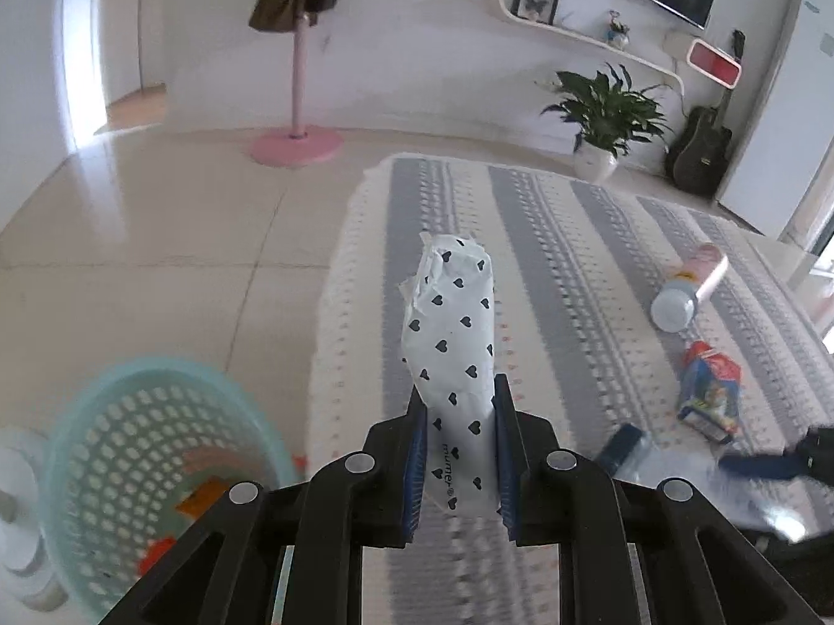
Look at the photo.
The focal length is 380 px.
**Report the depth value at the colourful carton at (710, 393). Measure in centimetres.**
approximately 26.0 centimetres

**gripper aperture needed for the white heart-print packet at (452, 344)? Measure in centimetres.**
approximately 2.4 centimetres

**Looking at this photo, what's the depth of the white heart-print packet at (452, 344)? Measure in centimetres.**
approximately 10.9 centimetres

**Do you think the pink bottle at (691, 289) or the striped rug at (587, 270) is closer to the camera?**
the pink bottle

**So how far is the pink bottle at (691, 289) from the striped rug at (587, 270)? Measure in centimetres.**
approximately 10.8 centimetres

